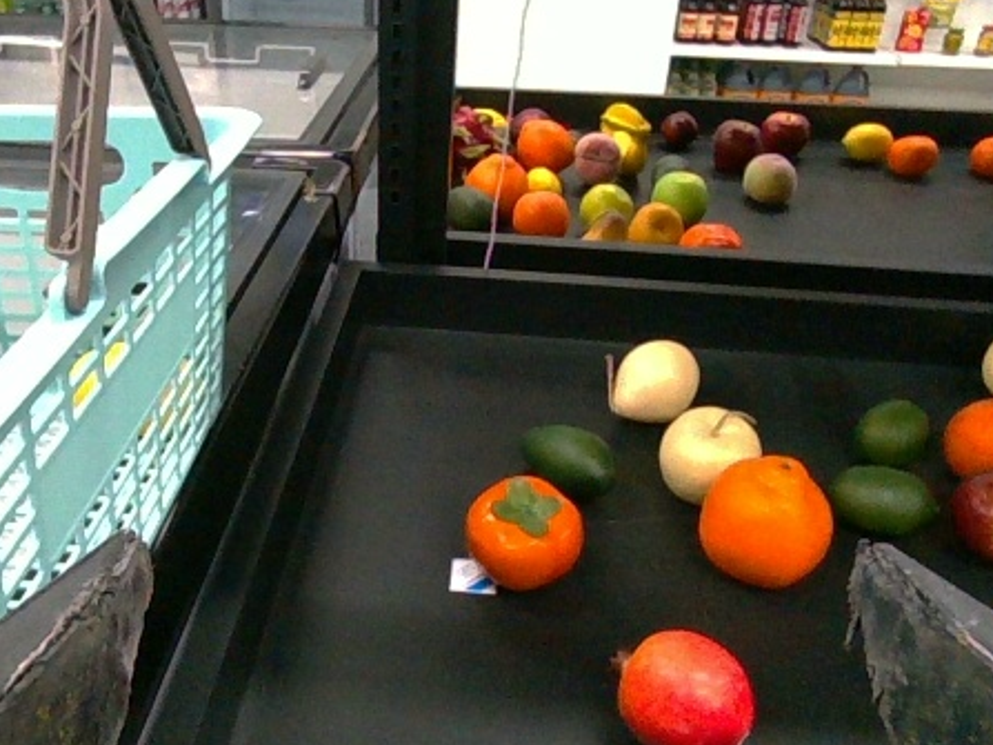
If you subtract the horizontal image position of the persimmon at (523, 532) from that of the red pomegranate at (685, 699), measured from the left edge, is the result positive?
(A) no (B) yes
B
Scanning the picture right to left like Arabic text, which would you reach first, the red pomegranate at (685, 699) or the persimmon at (523, 532)?
(A) the persimmon (B) the red pomegranate
B
